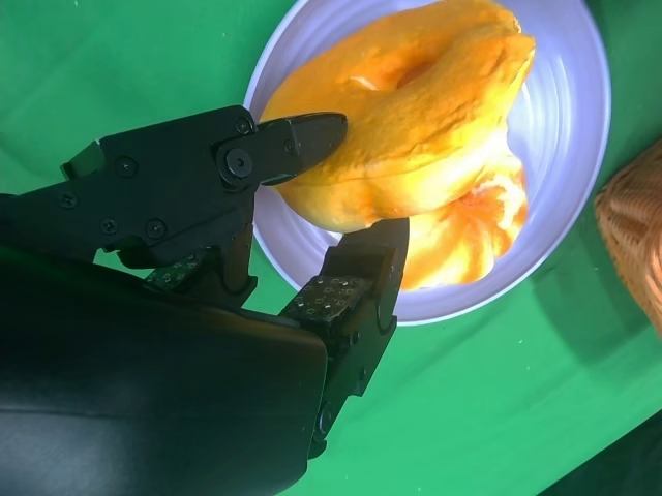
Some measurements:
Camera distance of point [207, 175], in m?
0.104
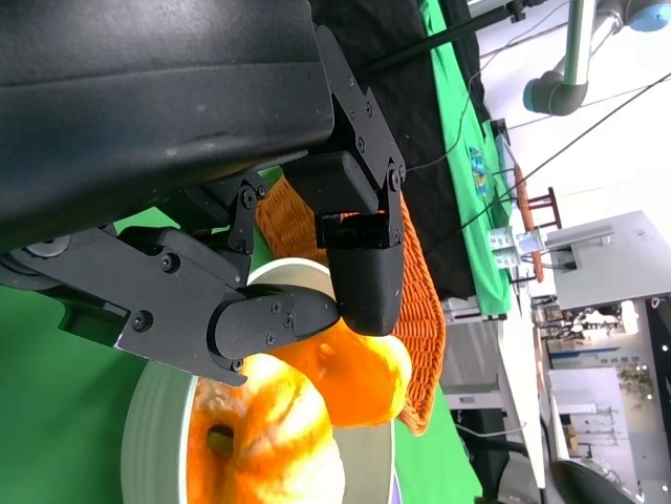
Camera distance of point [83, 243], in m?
0.070
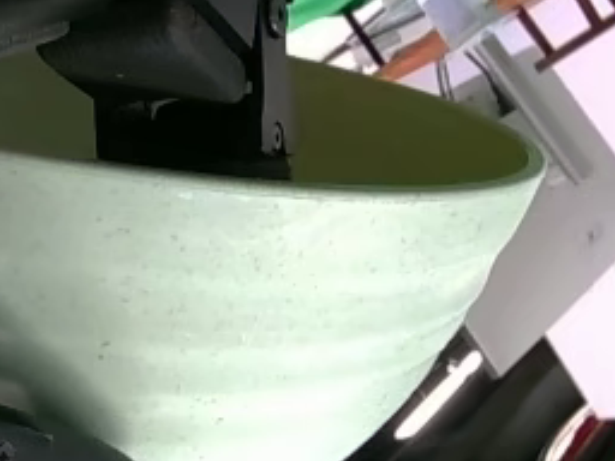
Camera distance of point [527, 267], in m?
1.292
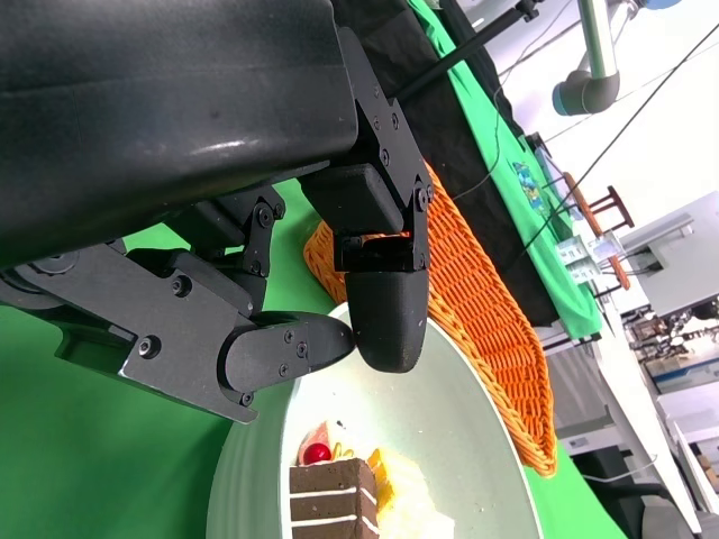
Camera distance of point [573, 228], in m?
1.159
